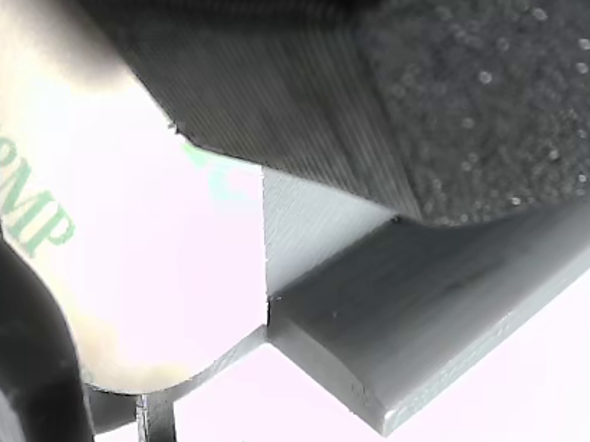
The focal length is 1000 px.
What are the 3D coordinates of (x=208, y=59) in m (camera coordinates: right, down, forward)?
(-0.005, -0.010, 0.062)

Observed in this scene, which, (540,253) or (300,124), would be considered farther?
(540,253)

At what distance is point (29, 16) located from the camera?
0.243 ft

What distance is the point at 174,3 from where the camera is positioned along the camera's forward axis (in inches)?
2.26

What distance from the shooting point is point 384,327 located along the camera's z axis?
12.4 centimetres

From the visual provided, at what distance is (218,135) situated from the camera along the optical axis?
0.241 feet

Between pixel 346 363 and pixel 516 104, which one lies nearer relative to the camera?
pixel 516 104

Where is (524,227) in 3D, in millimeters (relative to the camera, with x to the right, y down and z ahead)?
(33, 1, 140)

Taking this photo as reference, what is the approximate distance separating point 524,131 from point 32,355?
0.038 meters

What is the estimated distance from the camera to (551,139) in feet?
0.212

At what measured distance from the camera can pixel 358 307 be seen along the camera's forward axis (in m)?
0.126

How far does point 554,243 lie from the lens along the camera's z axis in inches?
5.48

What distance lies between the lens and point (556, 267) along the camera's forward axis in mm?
137

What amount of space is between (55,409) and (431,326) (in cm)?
6.5

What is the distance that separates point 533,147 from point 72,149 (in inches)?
1.61

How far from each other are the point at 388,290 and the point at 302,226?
0.051 feet
